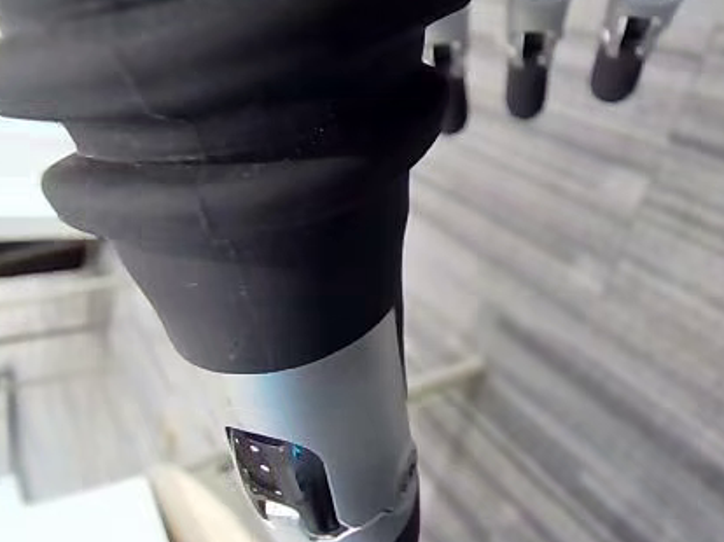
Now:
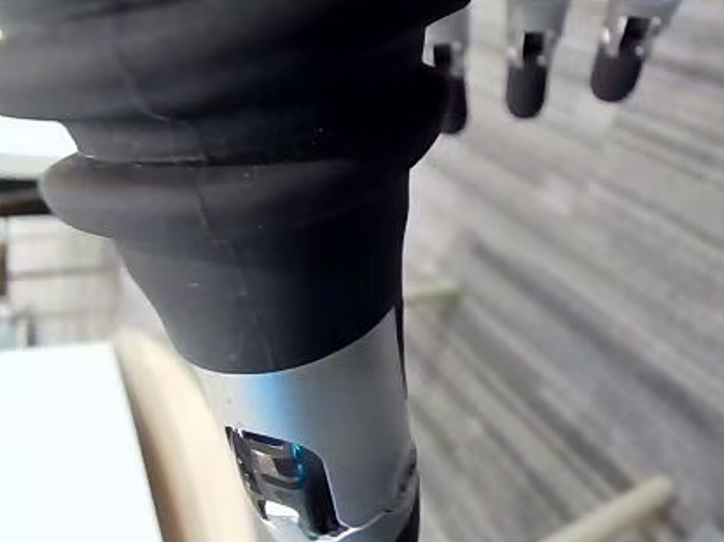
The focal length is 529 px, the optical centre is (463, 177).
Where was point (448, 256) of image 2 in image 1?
[472, 330]
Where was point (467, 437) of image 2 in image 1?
[502, 524]
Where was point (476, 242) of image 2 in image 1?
[502, 316]
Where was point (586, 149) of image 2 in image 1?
[617, 227]
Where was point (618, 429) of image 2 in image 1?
[668, 520]
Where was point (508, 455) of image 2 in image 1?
out of view
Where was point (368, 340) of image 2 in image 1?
on the gripper
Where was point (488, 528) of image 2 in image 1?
out of view
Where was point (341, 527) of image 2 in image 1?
on the gripper
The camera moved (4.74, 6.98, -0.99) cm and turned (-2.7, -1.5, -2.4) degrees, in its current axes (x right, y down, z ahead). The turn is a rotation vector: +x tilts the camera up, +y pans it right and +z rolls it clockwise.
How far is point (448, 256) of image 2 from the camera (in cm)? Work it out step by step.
Same point in image 1: (472, 330)
Lens distortion: small
Without the rotation = (472, 330) rotated by (2.7, 1.5, 2.4) degrees = (480, 304)
Parallax in y = 304 - 256 = 48 px
Pixels from centre = 304 - 177 = 127 px
Depth = (focal length × move down - pixels from centre × move ahead) / parallax = (529 × 6.98 - 127 × (-0.99)) / 48 = (3692.42 - (-125.73)) / 48 = 3818.15 / 48 = 79.5 cm
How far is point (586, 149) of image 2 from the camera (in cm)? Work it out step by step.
Same point in image 1: (617, 227)
Lens distortion: small
Without the rotation = (617, 227) rotated by (2.7, 1.5, 2.4) degrees = (630, 209)
Parallax in y = 209 - 149 = 60 px
Pixels from centre = 209 - 177 = 32 px
Depth = (focal length × move down - pixels from centre × move ahead) / parallax = (529 × 6.98 - 32 × (-0.99)) / 60 = (3692.42 - (-31.68)) / 60 = 3724.1 / 60 = 62.1 cm
